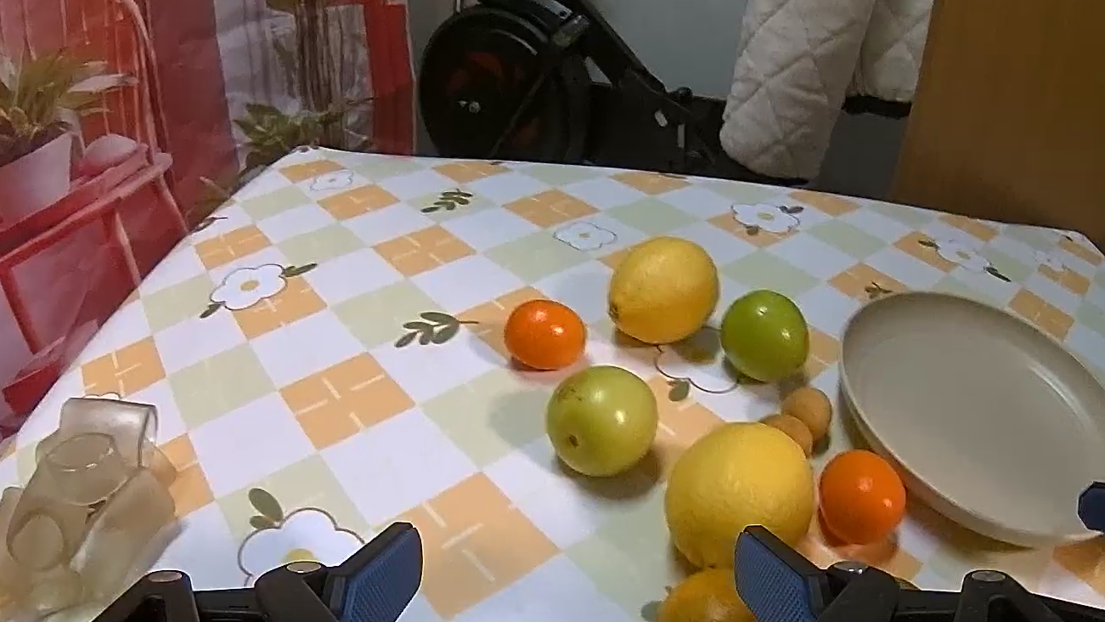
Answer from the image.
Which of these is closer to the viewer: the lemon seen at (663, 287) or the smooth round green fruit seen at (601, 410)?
smooth round green fruit
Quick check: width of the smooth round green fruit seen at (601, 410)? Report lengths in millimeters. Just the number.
46
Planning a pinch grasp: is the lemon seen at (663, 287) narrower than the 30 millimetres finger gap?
No.
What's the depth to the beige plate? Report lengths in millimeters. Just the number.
303
